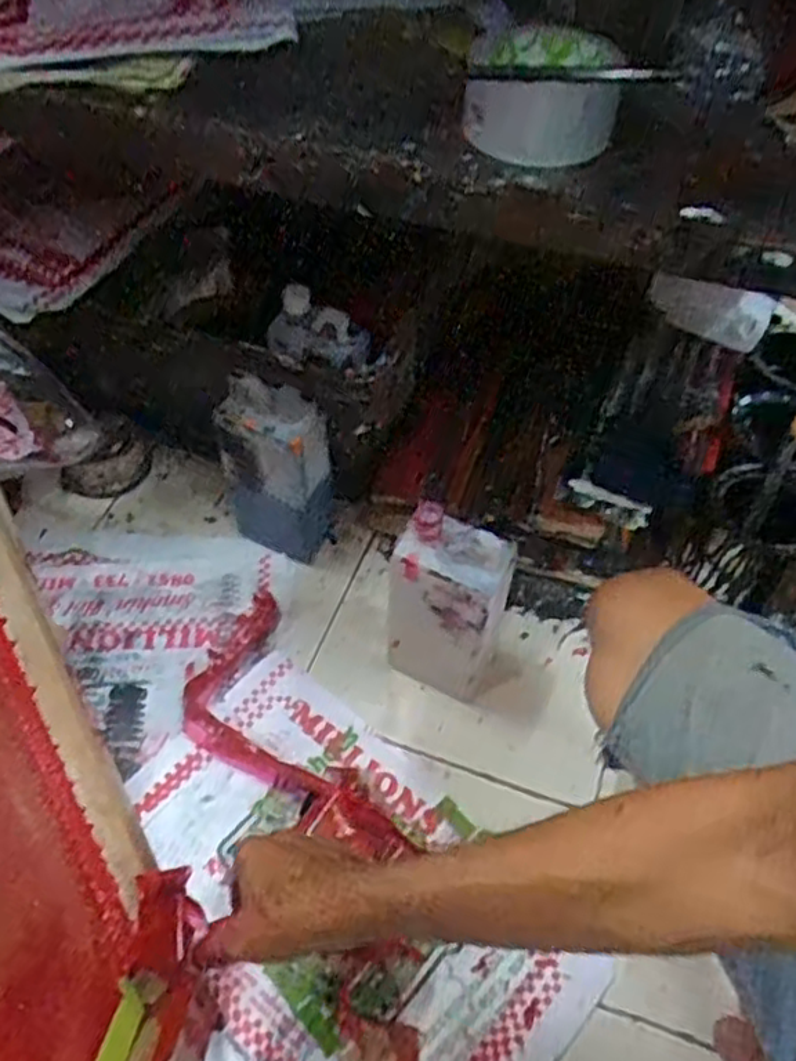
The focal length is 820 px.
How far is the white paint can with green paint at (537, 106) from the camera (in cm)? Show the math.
Edges: (463, 96), (621, 96)
True size ≈ 10.2 cm
Size in the image = 621 − 463 = 158 px
Depth = focal length × true size / size in the image = 820 × 10.2 / 158 = 52.9 cm
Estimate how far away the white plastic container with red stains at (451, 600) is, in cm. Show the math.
Edges: (469, 524), (414, 680)
True size ≈ 15.2 cm
Size in the image = √((469 − 414)² + (680 − 524)²) = 165 px
Depth = focal length × true size / size in the image = 820 × 15.2 / 165 = 75.5 cm
